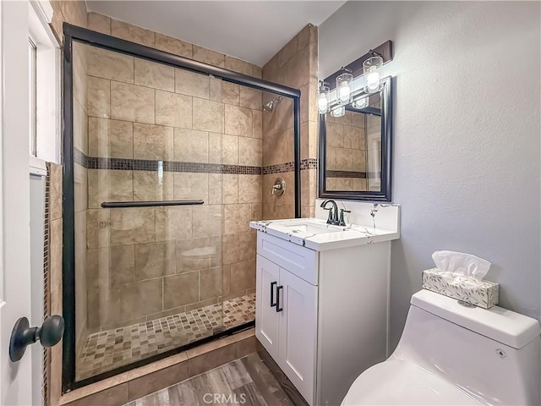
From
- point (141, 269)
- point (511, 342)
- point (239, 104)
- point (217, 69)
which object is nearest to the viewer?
point (511, 342)

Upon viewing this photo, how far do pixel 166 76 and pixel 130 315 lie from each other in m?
1.92

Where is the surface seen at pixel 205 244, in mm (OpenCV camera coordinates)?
(-569, 368, 2117)

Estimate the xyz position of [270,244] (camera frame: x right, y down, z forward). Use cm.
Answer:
(0, 24, 143)

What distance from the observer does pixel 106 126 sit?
1.78 m

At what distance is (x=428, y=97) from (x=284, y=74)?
131cm

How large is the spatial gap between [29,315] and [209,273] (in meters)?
1.73

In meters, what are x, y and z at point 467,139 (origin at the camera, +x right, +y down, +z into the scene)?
(0.86, -0.27, 1.04)

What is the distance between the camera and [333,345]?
1.13 meters

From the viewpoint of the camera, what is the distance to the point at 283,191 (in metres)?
2.14

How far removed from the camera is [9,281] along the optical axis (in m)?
0.40

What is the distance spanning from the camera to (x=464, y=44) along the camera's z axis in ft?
3.47

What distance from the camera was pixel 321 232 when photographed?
1568 mm

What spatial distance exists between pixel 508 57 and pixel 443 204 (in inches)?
24.1

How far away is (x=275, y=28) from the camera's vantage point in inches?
74.3

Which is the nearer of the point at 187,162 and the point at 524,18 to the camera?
the point at 524,18

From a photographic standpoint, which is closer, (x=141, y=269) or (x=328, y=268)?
(x=328, y=268)

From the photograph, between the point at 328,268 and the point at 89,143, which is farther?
the point at 89,143

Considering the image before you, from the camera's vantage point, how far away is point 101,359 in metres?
1.47

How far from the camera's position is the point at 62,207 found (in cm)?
121

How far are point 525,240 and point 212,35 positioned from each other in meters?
2.34

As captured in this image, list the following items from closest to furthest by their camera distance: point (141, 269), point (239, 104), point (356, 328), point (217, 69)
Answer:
1. point (356, 328)
2. point (217, 69)
3. point (141, 269)
4. point (239, 104)

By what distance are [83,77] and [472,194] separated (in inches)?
89.1
